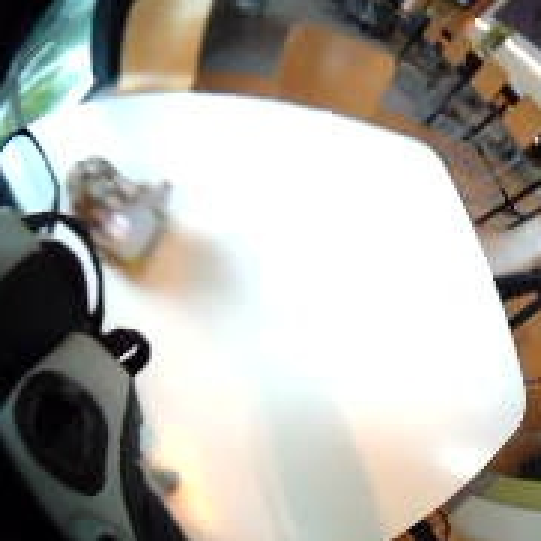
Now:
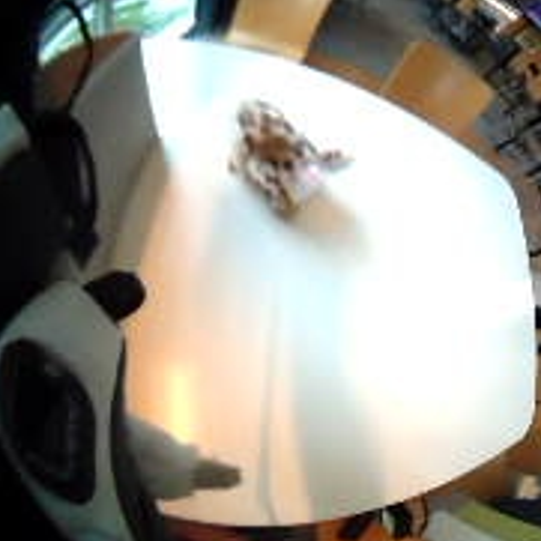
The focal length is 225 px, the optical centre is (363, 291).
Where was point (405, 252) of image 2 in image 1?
[289, 267]
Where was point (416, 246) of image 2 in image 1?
[306, 254]
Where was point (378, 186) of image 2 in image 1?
[245, 198]
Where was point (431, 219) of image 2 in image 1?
[324, 215]
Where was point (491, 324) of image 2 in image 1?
[435, 315]
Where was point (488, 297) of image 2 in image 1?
[423, 285]
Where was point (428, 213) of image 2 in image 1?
[319, 209]
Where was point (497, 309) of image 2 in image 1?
[439, 295]
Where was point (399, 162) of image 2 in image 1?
[273, 161]
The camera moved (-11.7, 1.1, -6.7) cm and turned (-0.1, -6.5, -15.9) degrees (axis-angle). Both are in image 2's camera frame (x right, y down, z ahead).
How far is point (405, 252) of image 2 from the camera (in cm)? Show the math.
Same point in image 1: (289, 267)
Lens distortion: small
Corrected for the turn = (289, 267) rotated by (0.1, 6.5, 15.9) degrees = (325, 252)
Parallax in x = 325 - 405 = -80 px
Pixels from centre = 325 - 363 = -38 px
Depth = (focal length · move right - pixels from centre · move ahead) / parallax = (225 · (-11.7) - (-38) · (-6.7)) / (-80) = (-2632.5 - 254.6) / (-80) = -2887.1 / (-80) = 36.1 cm
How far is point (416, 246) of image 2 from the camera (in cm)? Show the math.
Same point in image 1: (306, 254)
Lens distortion: small
Corrected for the turn = (306, 254) rotated by (0.1, 6.5, 15.9) degrees = (344, 244)
Parallax in x = 344 - 416 = -72 px
Pixels from centre = 344 - 363 = -19 px
Depth = (focal length · move right - pixels from centre · move ahead) / parallax = (225 · (-11.7) - (-19) · (-6.7)) / (-72) = (-2632.5 - 127.3) / (-72) = -2759.8 / (-72) = 38.3 cm
